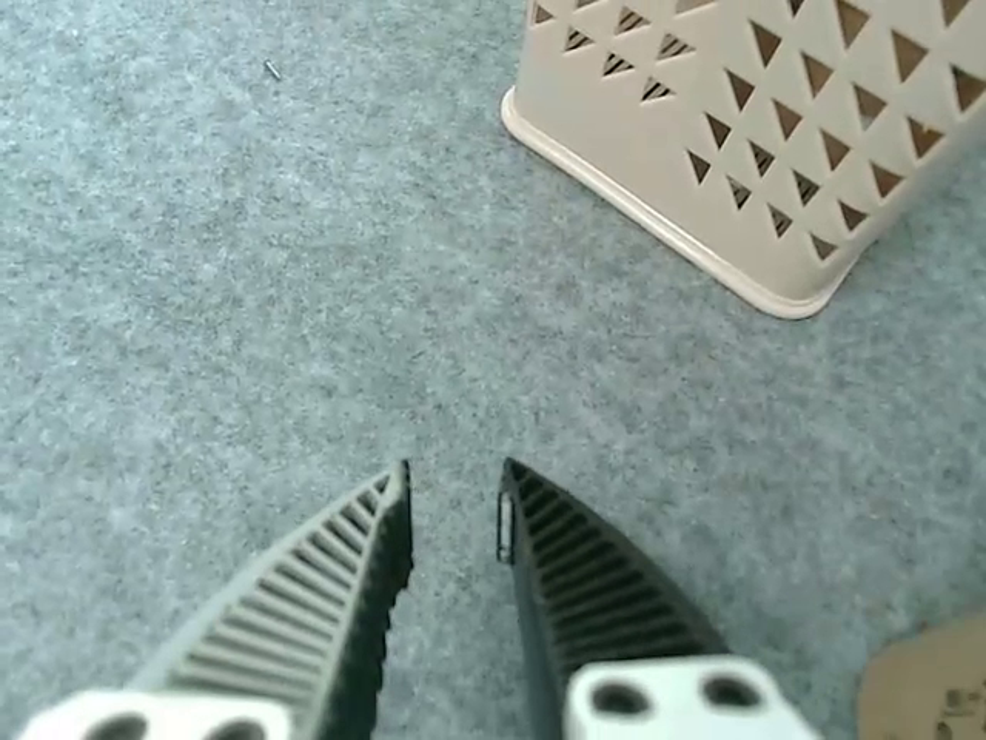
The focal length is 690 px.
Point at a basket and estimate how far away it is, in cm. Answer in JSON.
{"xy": [740, 139], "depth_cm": 22.0}
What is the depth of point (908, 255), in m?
0.273
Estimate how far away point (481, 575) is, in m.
0.200
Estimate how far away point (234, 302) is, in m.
0.230
